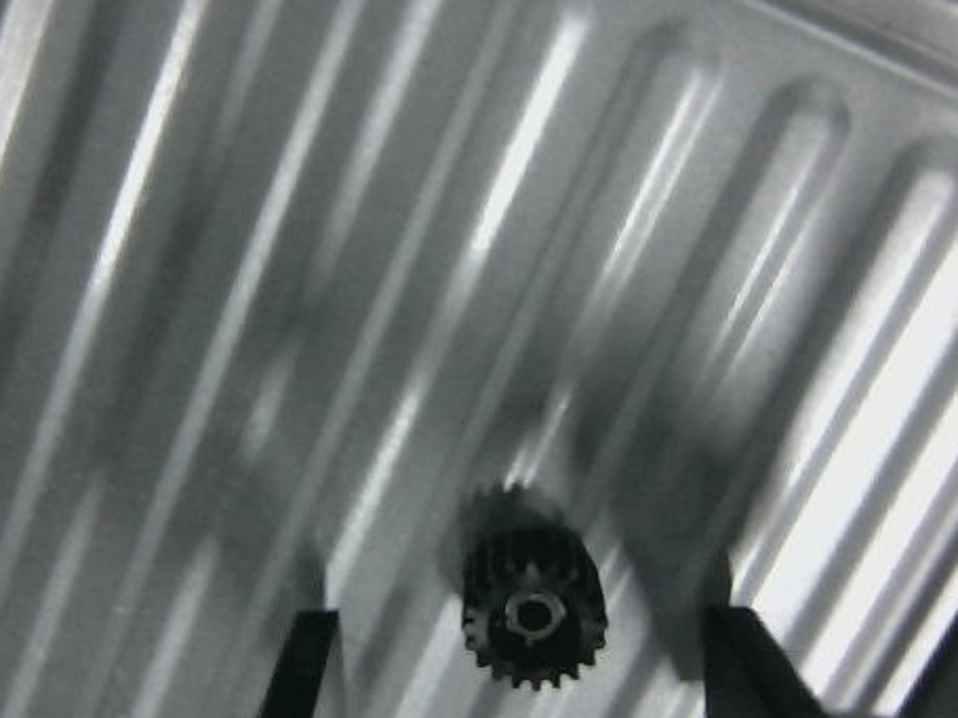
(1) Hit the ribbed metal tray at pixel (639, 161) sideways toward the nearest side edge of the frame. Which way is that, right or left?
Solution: Right
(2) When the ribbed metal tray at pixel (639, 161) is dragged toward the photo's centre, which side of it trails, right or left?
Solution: Right
